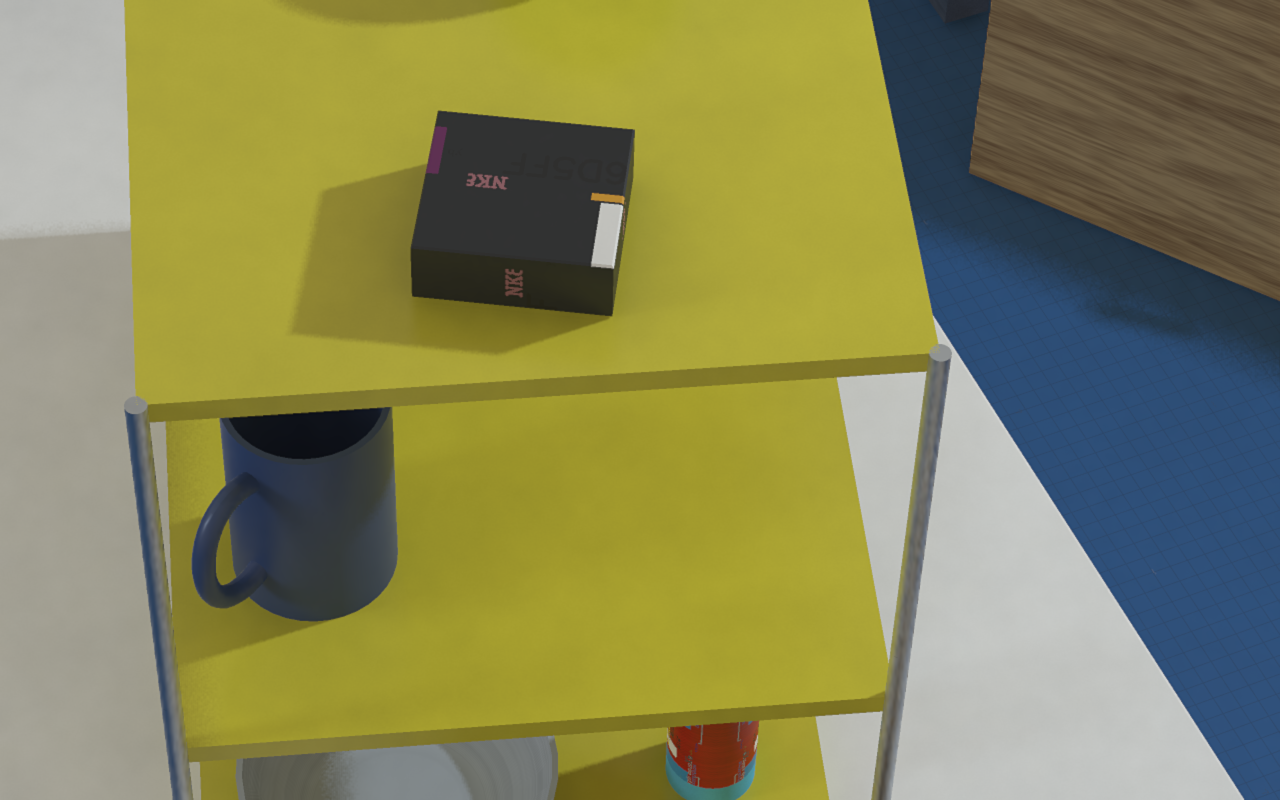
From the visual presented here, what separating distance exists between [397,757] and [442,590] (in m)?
0.232

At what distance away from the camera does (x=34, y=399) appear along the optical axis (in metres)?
2.014

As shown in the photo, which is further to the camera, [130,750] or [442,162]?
[130,750]

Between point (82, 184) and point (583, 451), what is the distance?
1.720 ft

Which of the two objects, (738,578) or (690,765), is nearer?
(738,578)

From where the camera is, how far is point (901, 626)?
61.86 inches

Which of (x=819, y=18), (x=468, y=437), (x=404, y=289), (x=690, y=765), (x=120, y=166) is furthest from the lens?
(x=120, y=166)

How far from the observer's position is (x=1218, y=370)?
9.409 feet

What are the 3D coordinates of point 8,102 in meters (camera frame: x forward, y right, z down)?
(2.153, -0.357, -0.168)

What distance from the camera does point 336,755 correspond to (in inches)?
73.02

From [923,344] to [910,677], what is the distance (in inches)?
19.50

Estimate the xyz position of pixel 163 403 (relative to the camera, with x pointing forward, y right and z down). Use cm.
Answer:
(141.8, -17.8, 0.1)

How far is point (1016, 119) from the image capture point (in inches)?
114.91

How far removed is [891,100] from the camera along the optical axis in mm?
3041

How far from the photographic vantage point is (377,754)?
185.7 cm

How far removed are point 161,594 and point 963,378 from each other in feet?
2.152

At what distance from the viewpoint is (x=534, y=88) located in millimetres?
1527

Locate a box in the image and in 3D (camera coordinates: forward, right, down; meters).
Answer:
(523,213), at (1.444, -0.044, -0.071)
